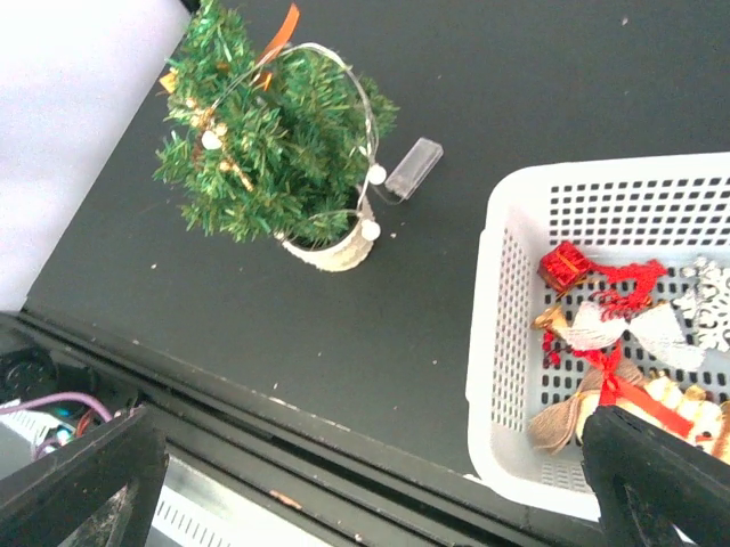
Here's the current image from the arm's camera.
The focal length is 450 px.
The small red gift box at (562, 266): less than 95 cm from camera? Answer yes or no.
Yes.
The spot at pixel (337, 488): less than 32 cm from camera? Answer yes or no.
No.
The white perforated plastic basket at (485, 342): less than 20 cm from camera? Answer yes or no.
No.
The spot at pixel (29, 486): less than 4 cm from camera? Answer yes or no.
No.
The spot at pixel (589, 286): less than 20 cm from camera? Answer yes or no.
No.
The spot at pixel (600, 214): less than 80 cm from camera? Answer yes or no.
Yes.
Less than 96 cm from the camera: is that where the spot at pixel (528, 356) is? Answer yes or no.
Yes.
